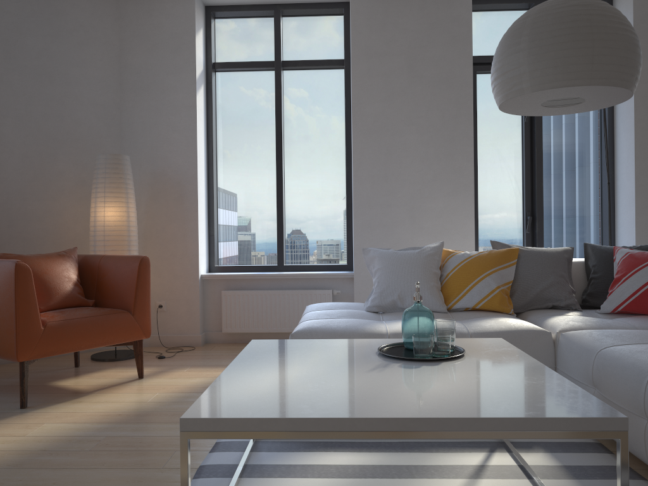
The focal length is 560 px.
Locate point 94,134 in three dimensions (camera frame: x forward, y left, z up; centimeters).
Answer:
(458, 187, 89)

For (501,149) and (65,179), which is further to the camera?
(501,149)

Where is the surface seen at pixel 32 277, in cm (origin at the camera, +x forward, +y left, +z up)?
(301, 156, -19)

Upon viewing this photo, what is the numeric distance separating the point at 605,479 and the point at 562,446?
32cm

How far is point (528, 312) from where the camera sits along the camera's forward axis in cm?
340

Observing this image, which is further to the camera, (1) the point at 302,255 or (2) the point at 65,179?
(1) the point at 302,255

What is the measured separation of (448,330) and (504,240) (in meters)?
3.19

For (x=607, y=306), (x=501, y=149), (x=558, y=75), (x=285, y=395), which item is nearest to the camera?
(x=285, y=395)

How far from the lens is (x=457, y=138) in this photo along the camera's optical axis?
463cm

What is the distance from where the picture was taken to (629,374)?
2086 millimetres

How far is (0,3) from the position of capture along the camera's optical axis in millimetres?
4128

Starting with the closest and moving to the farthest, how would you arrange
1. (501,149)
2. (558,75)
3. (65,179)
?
(558,75) < (65,179) < (501,149)

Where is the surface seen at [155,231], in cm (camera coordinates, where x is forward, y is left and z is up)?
(473, 142, 9)

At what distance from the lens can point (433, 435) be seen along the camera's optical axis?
4.48 ft

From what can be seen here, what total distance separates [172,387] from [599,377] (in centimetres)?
234

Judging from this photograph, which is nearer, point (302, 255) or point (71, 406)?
point (71, 406)

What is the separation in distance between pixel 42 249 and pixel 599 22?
3979 millimetres

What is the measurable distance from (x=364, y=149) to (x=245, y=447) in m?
2.91

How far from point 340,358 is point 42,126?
11.3 ft

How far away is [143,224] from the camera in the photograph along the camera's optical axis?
186 inches

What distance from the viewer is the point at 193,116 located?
4.71 m

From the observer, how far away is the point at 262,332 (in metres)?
4.74

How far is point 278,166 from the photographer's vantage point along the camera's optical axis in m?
5.03
